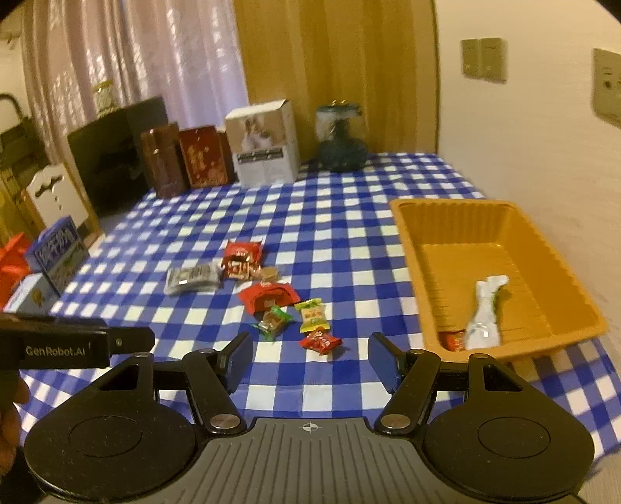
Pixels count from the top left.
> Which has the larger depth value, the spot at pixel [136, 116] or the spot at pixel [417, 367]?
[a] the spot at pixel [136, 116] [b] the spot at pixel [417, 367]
a
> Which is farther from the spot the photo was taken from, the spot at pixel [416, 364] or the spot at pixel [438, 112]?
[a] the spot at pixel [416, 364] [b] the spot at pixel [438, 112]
b
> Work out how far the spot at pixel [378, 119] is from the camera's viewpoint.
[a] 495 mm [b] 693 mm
b
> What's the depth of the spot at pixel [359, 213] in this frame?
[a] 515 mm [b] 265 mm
a
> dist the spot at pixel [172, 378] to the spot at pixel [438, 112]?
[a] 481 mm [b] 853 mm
b
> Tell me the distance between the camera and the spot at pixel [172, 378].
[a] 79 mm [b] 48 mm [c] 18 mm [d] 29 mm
a
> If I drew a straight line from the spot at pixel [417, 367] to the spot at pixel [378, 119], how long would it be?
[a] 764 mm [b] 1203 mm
a
